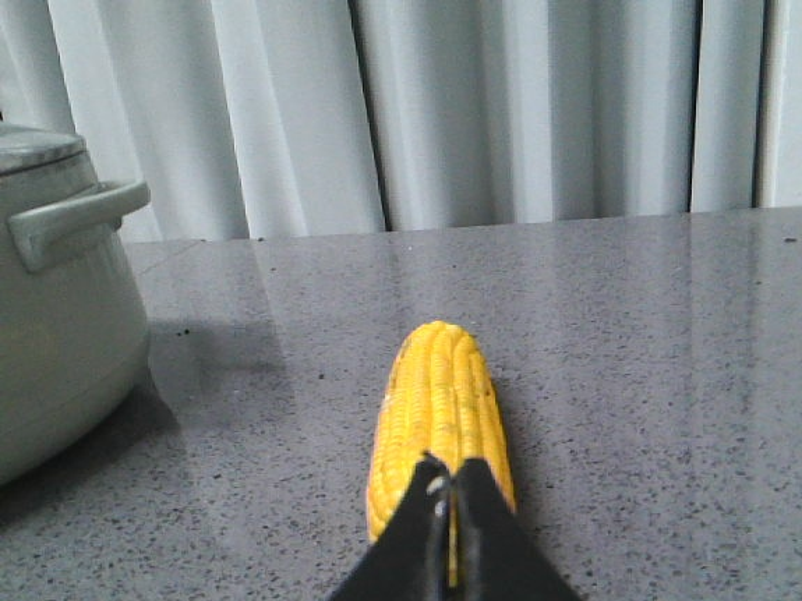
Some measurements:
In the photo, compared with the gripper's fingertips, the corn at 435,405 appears higher.
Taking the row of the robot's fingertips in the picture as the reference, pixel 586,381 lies above it.
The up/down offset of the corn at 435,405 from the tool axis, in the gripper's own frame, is 2 inches down.
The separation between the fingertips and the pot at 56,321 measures 10 inches.
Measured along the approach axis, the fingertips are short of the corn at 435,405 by 5 inches.
